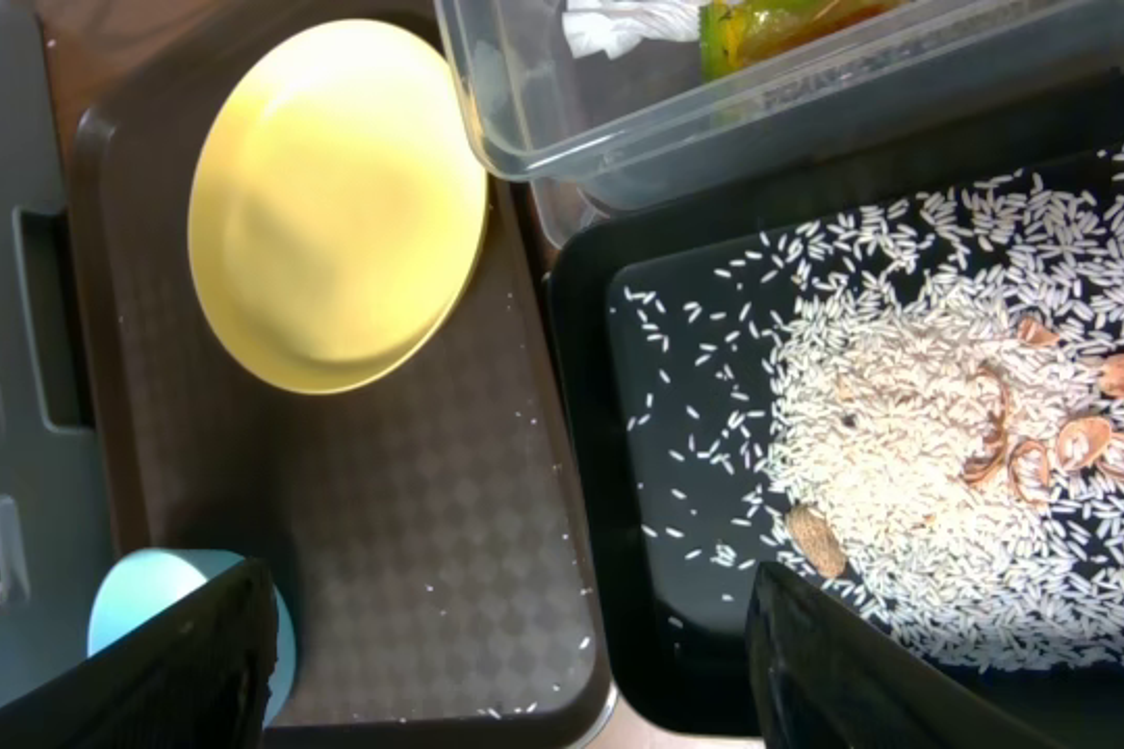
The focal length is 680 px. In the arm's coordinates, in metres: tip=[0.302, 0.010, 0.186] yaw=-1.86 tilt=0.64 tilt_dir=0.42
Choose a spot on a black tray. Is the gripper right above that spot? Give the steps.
Black tray: pixel (683, 683)
Going straight down, the gripper lands at: (716, 478)
Offset right in the image ≈ -0.013 m
Offset up in the image ≈ -0.083 m
Image right, in the arm's axes = (cos(yaw), sin(yaw)) = (cos(-1.86), sin(-1.86)) = (-0.285, -0.958)
Image up, in the arm's axes = (-sin(yaw), cos(yaw)) = (0.958, -0.285)
Move = offset right × image right + offset up × image up = -0.013 × (-0.285, -0.958) + (-0.083) × (0.958, -0.285) = (-0.076, 0.036) m
Goal = tip + move = (0.302, 0.010) + (-0.076, 0.036) = (0.226, 0.046) m
Length of the move = √((-0.076)² + 0.036²) = 0.084 m
Lined up (within 0.02 m)? 0.084 ≥ 0.02, so no
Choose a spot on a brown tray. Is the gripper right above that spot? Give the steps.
Brown tray: pixel (392, 487)
Going straight down, the gripper lands at: (716, 478)
Offset right in the image ≈ -0.156 m
Offset up in the image ≈ -0.013 m
Image right, in the arm's axes = (cos(yaw), sin(yaw)) = (cos(-1.86), sin(-1.86)) = (-0.285, -0.958)
Image up, in the arm's axes = (-sin(yaw), cos(yaw)) = (0.958, -0.285)
Move = offset right × image right + offset up × image up = -0.156 × (-0.285, -0.958) + (-0.013) × (0.958, -0.285) = (0.032, 0.153) m
Goal = tip + move = (0.302, 0.010) + (0.032, 0.153) = (0.334, 0.163) m
Length of the move = √(0.032² + 0.153²) = 0.156 m
Lined up (within 0.02 m)? 0.156 ≥ 0.02, so no
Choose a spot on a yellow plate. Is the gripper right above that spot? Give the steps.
Yellow plate: pixel (340, 177)
Going straight down, the gripper lands at: (716, 478)
Offset right in the image ≈ -0.187 m
Offset up in the image ≈ 0.146 m
Image right, in the arm's axes = (cos(yaw), sin(yaw)) = (cos(-1.86), sin(-1.86)) = (-0.285, -0.958)
Image up, in the arm's axes = (-sin(yaw), cos(yaw)) = (0.958, -0.285)
Move = offset right × image right + offset up × image up = -0.187 × (-0.285, -0.958) + 0.146 × (0.958, -0.285) = (0.193, 0.138) m
Goal = tip + move = (0.302, 0.010) + (0.193, 0.138) = (0.495, 0.148) m
Length of the move = √(0.193² + 0.138²) = 0.237 m
Lined up (within 0.02 m)? 0.237 ≥ 0.02, so no
